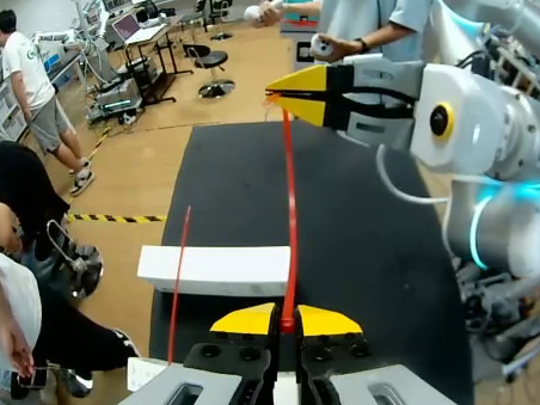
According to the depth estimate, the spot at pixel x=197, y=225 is 1.9 ft from the camera.
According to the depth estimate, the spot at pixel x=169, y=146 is 6.3 ft from the camera.
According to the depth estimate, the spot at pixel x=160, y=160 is 6.0 ft from the camera.
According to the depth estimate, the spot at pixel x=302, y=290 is 1.6 ft from the camera.
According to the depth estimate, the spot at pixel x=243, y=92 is 7.5 ft from the camera.
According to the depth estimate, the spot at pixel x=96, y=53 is 5.9 ft from the camera.
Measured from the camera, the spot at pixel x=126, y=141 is 6.6 ft away.
